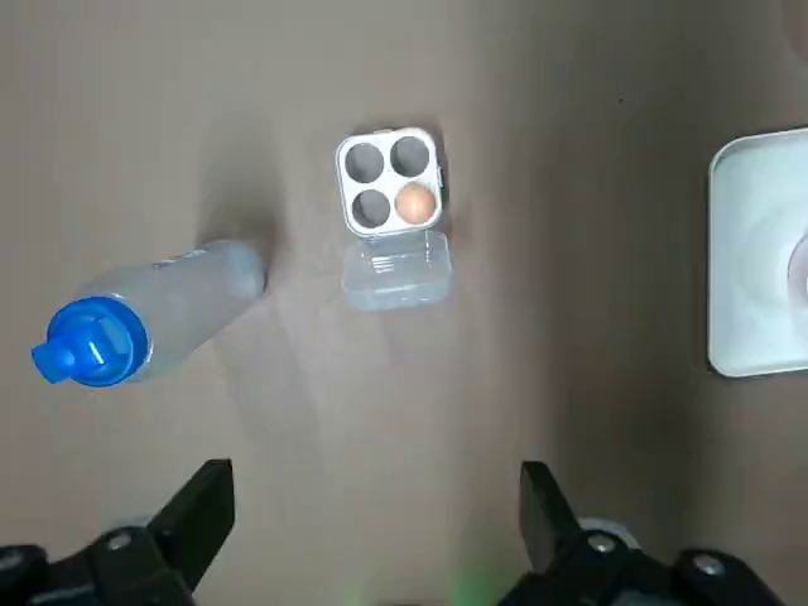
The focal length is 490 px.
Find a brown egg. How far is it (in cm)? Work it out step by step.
Location: (417, 205)
Edge pixels: (401, 189), (430, 217)
Apparent size = √((430 - 401)² + (217 - 189)²) = 40 px
Real size ≈ 4.0 cm
Depth = focal length × real size / apparent size = 490 × 4.0 / 40 = 49.0 cm
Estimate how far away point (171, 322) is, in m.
0.366
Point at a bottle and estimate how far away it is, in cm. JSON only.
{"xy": [133, 322], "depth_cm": 33.0}
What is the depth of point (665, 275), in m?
0.549
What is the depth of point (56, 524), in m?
0.649
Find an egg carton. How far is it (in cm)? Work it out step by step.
Location: (376, 163)
Edge pixels: (383, 130), (397, 232)
Apparent size = √((397 - 383)² + (232 - 130)²) = 103 px
Real size ≈ 10.3 cm
Depth = focal length × real size / apparent size = 490 × 10.3 / 103 = 49.0 cm
